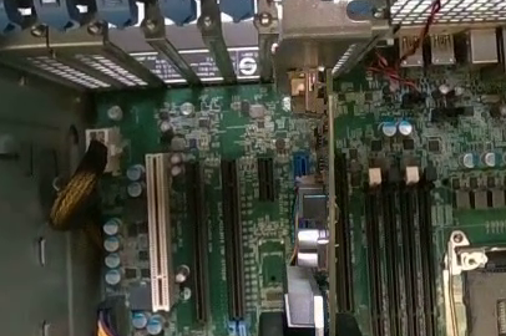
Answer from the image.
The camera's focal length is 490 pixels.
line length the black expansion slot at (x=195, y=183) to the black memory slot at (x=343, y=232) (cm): 8.8
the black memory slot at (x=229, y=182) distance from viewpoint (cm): 27.8
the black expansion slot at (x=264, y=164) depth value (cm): 27.4
